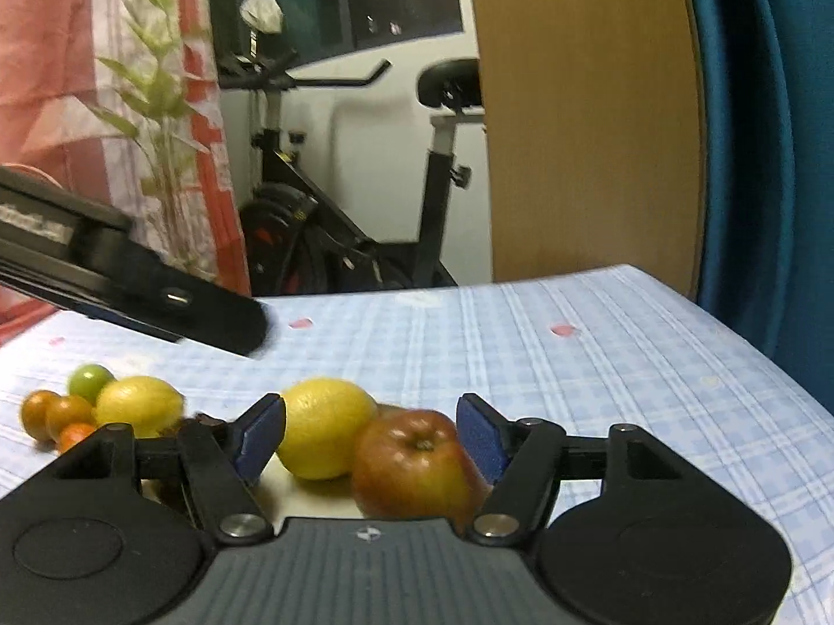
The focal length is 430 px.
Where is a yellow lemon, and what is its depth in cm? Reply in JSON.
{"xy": [324, 427], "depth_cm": 20.5}
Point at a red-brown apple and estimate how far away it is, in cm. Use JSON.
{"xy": [414, 469], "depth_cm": 16.0}
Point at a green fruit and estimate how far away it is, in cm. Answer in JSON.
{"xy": [90, 380], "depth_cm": 28.2}
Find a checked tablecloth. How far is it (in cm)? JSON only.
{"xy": [574, 376], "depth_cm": 29.1}
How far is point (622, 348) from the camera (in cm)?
31.5
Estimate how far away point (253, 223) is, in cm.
131.0
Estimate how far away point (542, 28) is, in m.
0.441
